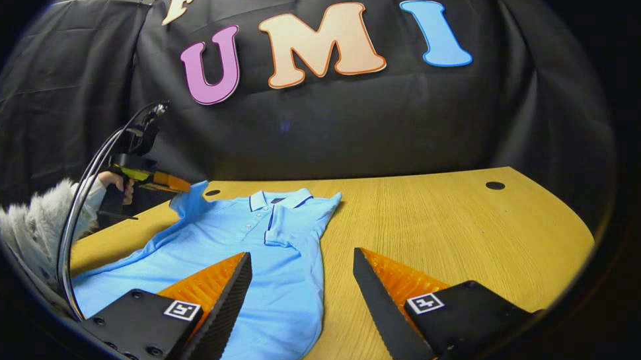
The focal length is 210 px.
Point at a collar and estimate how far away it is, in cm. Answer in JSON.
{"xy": [295, 197], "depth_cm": 54.6}
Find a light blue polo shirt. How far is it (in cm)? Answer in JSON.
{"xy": [271, 227], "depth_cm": 40.5}
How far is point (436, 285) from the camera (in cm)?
7.7
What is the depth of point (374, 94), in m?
0.557
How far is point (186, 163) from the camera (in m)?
0.850
